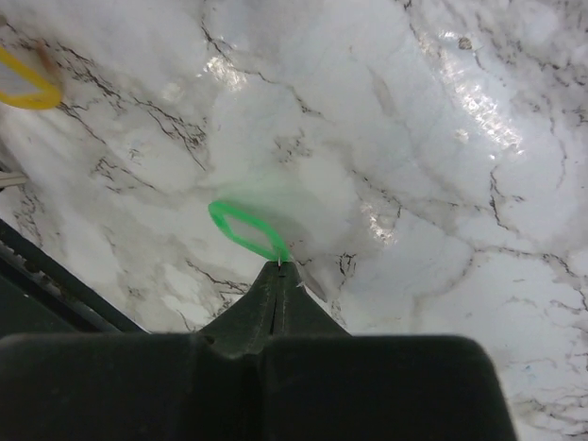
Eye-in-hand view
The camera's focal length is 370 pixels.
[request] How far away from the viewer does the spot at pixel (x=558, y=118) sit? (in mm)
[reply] 135
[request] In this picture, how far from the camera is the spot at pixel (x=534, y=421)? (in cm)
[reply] 21.3
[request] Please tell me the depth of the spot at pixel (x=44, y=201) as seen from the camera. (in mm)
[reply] 183
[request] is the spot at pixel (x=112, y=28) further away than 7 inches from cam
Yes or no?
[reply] No.
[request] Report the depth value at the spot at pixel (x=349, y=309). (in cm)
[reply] 19.0
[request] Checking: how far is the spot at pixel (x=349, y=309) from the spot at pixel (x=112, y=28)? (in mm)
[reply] 162
